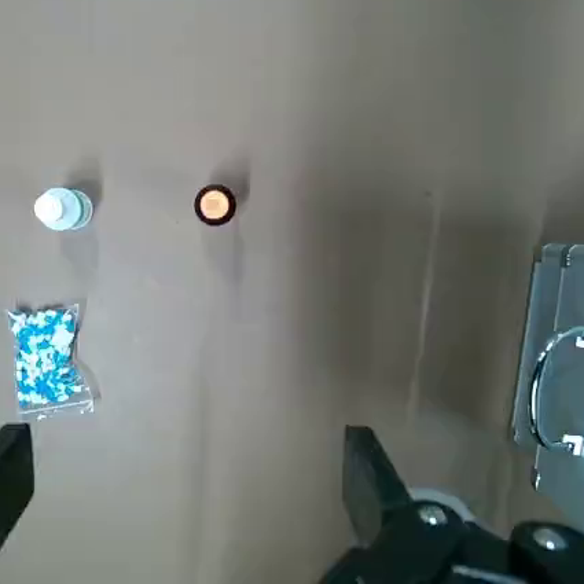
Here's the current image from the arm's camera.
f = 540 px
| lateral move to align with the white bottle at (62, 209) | left 16.1 centimeters |
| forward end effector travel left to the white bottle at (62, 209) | 40.2 centimeters |
